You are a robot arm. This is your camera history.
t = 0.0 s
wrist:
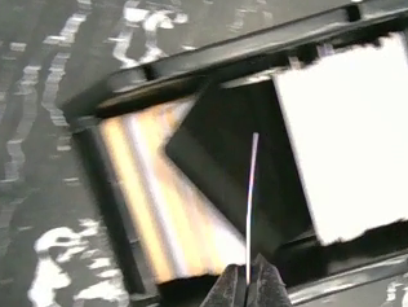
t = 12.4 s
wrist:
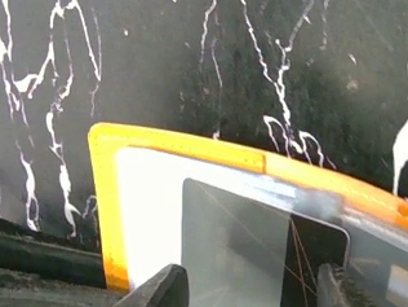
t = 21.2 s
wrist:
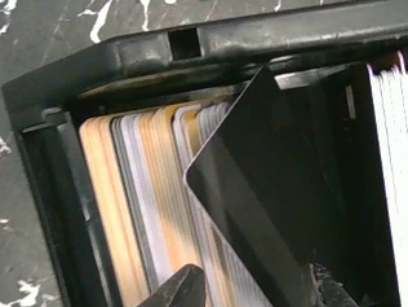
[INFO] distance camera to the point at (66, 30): 21 cm
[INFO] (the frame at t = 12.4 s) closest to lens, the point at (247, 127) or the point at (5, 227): the point at (247, 127)
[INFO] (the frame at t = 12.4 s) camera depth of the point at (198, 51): 18 cm
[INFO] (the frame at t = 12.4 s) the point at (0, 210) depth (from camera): 33 cm
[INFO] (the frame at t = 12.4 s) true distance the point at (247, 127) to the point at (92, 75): 8 cm
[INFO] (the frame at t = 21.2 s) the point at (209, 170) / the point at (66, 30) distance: 9 cm
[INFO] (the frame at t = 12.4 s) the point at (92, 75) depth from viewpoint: 23 cm
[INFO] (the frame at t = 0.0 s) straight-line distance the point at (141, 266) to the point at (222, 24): 14 cm
